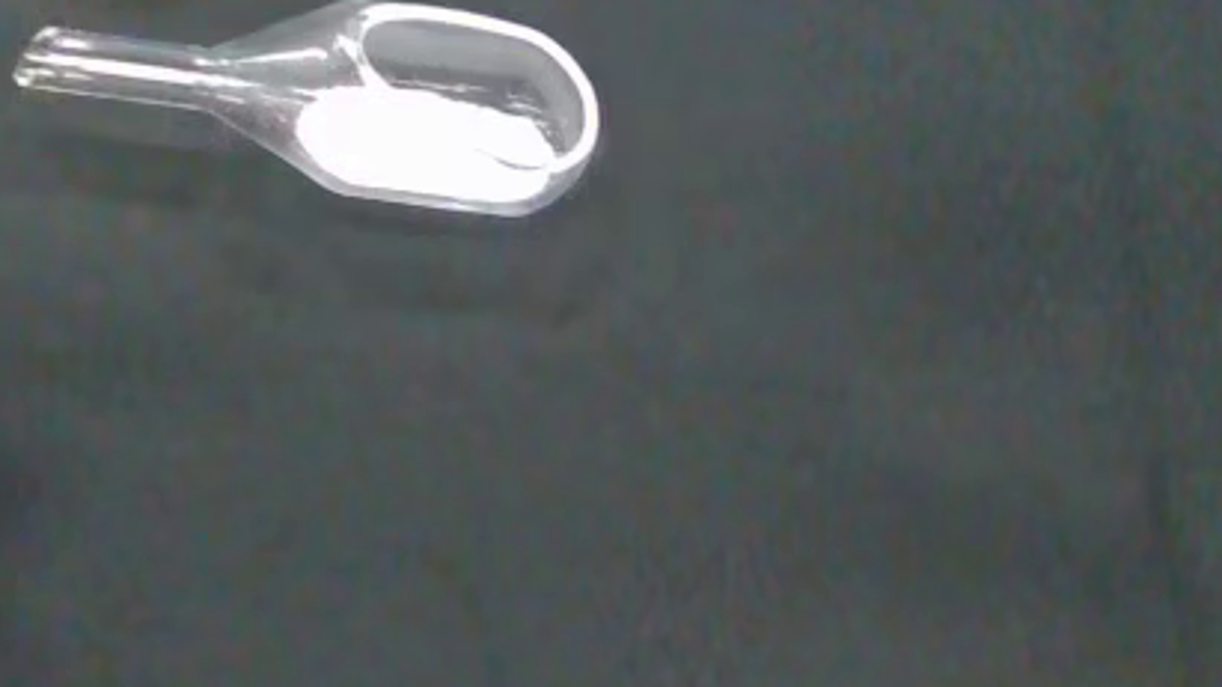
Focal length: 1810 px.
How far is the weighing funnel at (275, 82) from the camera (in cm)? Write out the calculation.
True size ≈ 11.2 cm
Edge pixels: (30, 41), (599, 136)
Size in pixels = √((599 − 30)² + (136 − 41)²) = 577 px
Distance = focal length × true size / size in pixels = 1810 × 11.2 / 577 = 35.1 cm
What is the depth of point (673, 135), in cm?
35.4
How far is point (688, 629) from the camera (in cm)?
30.8
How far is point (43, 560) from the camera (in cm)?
30.6
